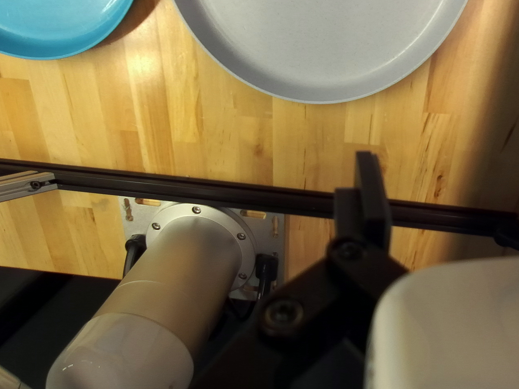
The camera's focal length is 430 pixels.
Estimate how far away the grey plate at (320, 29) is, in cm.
35.6
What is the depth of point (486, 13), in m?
0.35
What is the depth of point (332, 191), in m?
0.44
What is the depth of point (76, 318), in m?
0.56
